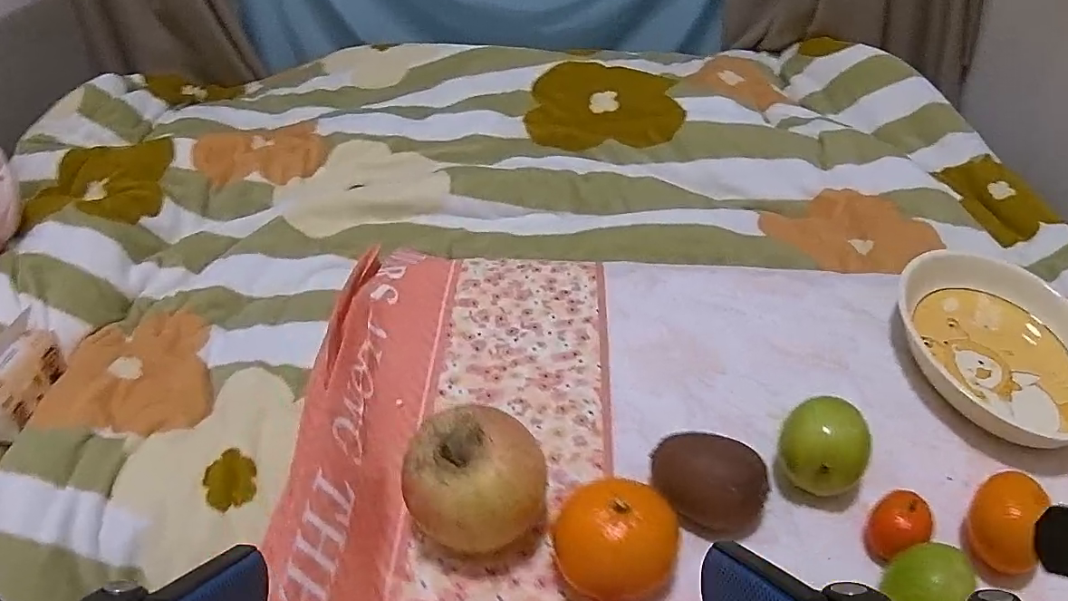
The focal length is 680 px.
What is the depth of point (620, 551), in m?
0.298
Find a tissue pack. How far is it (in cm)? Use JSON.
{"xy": [8, 384], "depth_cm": 62.9}
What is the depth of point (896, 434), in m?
0.371
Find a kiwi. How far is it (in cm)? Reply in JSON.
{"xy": [711, 483], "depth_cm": 32.7}
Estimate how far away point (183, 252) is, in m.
0.918
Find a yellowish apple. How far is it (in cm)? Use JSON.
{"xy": [472, 479], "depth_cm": 31.1}
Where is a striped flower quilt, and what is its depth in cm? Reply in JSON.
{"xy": [496, 166], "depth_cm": 95.7}
